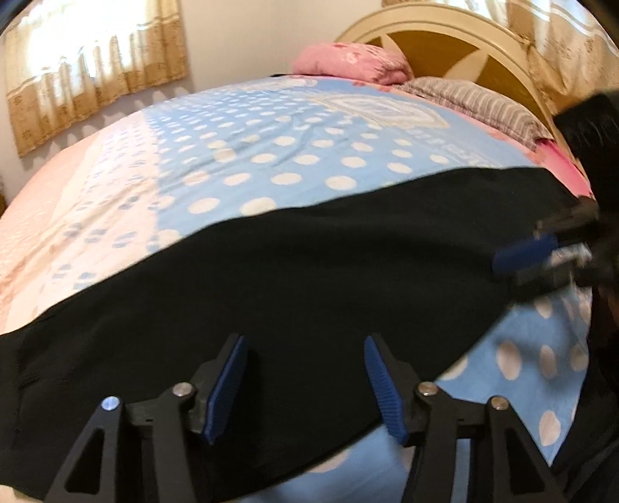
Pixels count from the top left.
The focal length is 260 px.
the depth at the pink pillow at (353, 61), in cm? 92.6 cm
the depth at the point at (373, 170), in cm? 28.1 cm
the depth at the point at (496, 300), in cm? 15.1 cm
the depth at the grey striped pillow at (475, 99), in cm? 64.3 cm
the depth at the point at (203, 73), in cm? 160.1 cm
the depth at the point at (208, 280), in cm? 14.5 cm
